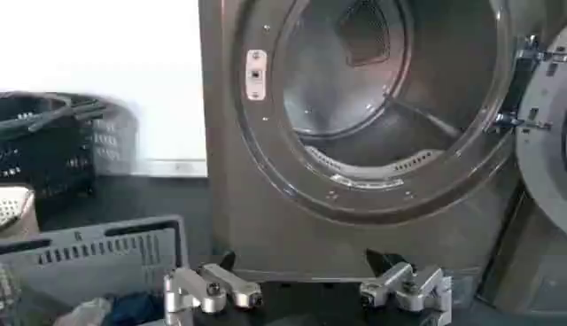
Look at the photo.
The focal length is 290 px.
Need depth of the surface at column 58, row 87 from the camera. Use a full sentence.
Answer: The estimated depth of the surface at column 58, row 87 from the camera is 59.0 cm.
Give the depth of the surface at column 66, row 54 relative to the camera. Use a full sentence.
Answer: From where the picture was taken, the surface at column 66, row 54 is about 56.2 cm away.
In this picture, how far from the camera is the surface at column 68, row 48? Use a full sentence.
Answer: From the viewpoint of this photo, the surface at column 68, row 48 is 55.7 cm away.
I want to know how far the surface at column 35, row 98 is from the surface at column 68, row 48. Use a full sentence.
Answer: Measured in 3D, the distance from the surface at column 35, row 98 to the surface at column 68, row 48 is 11.7 cm.
